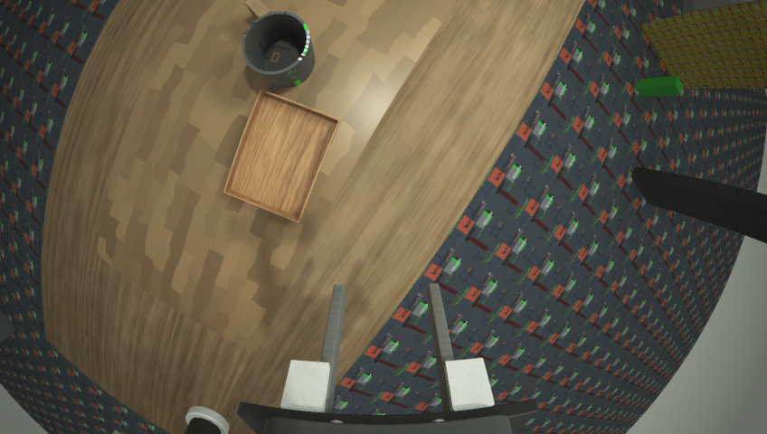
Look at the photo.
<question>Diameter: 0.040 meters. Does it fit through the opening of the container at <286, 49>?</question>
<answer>Yes.</answer>
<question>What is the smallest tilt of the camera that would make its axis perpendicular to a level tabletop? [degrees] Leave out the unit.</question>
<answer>16</answer>
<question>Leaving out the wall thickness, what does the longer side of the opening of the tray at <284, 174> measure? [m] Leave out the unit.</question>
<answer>0.124</answer>
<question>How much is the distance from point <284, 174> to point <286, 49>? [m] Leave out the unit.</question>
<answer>0.152</answer>
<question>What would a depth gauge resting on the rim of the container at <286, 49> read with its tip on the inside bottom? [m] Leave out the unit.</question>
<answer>0.072</answer>
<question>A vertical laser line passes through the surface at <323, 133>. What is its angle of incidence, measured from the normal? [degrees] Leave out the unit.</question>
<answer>0</answer>
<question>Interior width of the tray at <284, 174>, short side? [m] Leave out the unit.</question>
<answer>0.096</answer>
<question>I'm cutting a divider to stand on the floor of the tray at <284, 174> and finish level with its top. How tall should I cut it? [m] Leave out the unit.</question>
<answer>0.018</answer>
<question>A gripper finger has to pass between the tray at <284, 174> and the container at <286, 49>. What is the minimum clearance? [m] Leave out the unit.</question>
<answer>0.011</answer>
